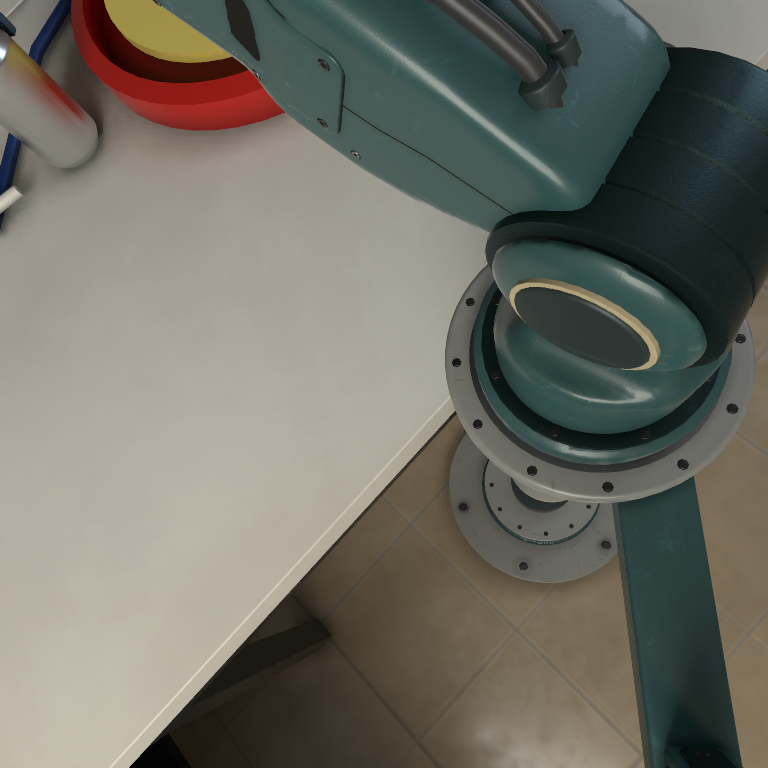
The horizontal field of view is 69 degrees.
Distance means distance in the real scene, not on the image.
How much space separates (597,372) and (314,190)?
16.81 inches

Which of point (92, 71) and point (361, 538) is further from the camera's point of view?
point (361, 538)

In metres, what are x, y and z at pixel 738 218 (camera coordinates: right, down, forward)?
(0.101, -0.047, 0.158)

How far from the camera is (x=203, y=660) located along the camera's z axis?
0.48 metres

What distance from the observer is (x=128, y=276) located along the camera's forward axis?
60.8 centimetres

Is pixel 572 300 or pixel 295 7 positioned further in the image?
pixel 572 300

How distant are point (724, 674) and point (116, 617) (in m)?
0.48

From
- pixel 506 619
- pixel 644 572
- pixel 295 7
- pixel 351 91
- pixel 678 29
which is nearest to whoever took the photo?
pixel 295 7

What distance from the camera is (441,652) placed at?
3.781 ft

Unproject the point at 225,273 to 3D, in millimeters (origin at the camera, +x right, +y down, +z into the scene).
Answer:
(-165, -115, 580)

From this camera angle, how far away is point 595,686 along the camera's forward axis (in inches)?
42.28

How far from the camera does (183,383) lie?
556 mm

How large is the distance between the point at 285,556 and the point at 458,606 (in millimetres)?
792

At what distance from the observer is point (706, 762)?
10.39 inches

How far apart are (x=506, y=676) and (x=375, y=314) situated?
913mm

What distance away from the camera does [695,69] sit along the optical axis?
0.16m

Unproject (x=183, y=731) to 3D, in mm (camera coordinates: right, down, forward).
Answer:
(-444, 769, 1229)

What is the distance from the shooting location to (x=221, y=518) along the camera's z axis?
508 millimetres

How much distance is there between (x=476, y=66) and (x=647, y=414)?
0.560 ft

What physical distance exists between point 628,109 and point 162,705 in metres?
0.54

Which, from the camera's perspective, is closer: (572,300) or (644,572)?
(572,300)

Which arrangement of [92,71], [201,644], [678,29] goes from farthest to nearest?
[92,71] → [678,29] → [201,644]

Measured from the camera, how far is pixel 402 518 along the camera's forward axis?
4.081 feet
